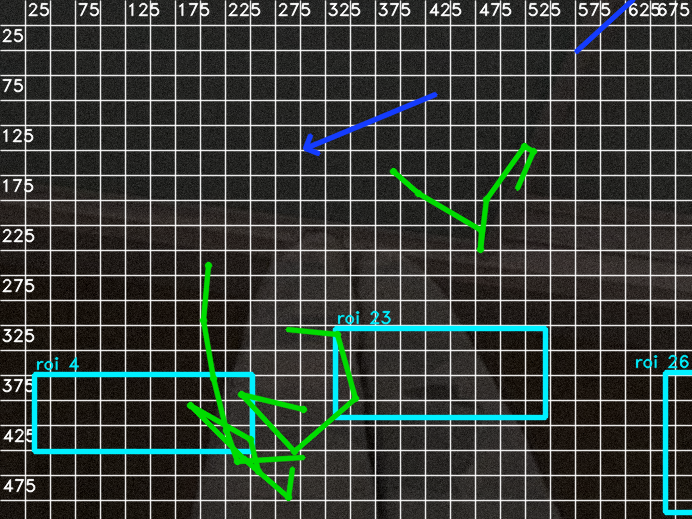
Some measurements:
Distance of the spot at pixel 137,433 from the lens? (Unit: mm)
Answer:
723 millimeters
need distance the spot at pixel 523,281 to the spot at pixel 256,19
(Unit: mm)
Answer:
276 millimeters
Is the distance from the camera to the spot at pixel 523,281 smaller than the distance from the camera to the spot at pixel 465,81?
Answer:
No
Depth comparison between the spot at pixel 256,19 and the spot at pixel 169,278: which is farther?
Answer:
The spot at pixel 169,278
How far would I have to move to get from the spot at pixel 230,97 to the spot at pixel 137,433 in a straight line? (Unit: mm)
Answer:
238 millimeters
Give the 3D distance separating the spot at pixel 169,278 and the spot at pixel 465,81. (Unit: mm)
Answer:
276 millimeters
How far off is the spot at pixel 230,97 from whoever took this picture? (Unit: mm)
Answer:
627 millimeters
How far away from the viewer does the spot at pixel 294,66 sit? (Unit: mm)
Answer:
604 millimeters
